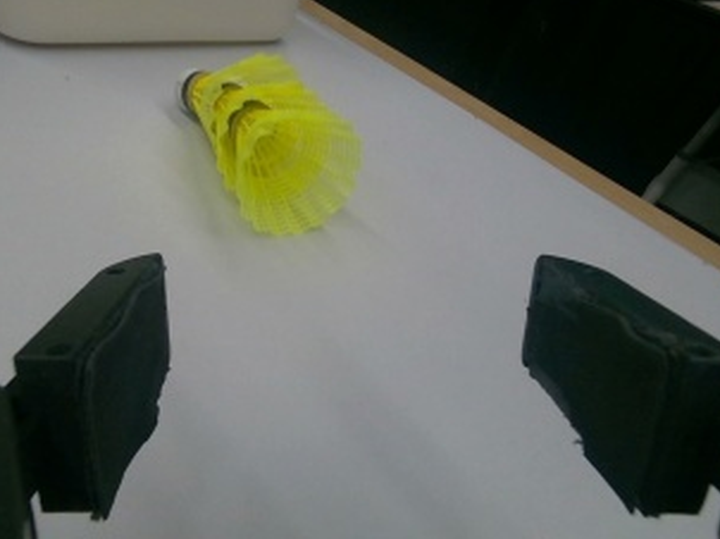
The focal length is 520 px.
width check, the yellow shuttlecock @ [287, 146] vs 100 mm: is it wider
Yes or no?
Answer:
No.
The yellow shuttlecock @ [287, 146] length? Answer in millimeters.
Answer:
98 mm.
